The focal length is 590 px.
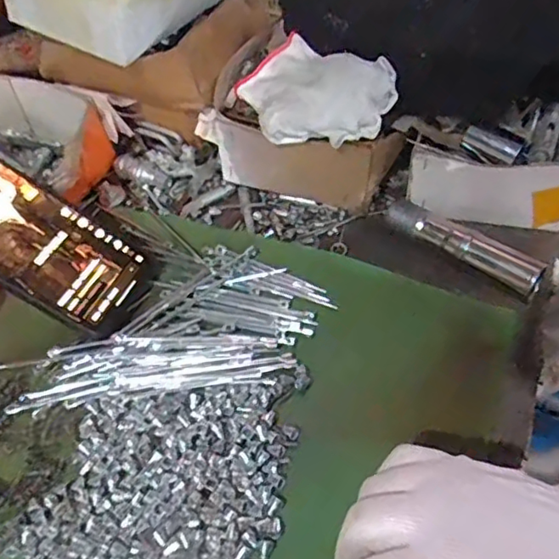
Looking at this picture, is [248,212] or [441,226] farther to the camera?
[248,212]

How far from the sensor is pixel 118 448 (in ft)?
1.159

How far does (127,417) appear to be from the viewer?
0.366m

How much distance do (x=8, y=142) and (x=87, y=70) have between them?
0.362 feet

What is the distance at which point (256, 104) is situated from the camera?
17.34 inches

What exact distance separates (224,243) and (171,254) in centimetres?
4.0

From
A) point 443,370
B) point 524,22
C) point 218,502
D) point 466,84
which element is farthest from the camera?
point 466,84

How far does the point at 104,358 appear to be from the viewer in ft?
1.283

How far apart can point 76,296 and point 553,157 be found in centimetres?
35.1

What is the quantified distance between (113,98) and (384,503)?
1.295 feet

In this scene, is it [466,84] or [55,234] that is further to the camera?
[466,84]

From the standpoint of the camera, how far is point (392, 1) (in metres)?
0.458

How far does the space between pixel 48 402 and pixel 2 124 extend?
0.982 ft

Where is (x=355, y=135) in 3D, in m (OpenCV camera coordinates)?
(0.053, -0.101, 0.410)

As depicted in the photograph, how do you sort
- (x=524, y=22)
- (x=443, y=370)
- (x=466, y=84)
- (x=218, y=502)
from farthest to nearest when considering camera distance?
1. (x=466, y=84)
2. (x=524, y=22)
3. (x=443, y=370)
4. (x=218, y=502)

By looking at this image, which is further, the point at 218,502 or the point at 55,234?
the point at 55,234

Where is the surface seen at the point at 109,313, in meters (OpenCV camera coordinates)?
(-0.114, 0.023, 0.407)

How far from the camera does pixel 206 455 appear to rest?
344 mm

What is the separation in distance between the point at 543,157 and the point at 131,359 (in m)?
0.319

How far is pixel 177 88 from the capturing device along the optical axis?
0.466 m

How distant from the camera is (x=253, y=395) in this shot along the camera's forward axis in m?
0.368

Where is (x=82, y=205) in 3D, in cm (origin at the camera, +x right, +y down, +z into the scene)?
(-15.9, -6.1, 49.5)

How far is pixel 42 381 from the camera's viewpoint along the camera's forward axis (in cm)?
38.5
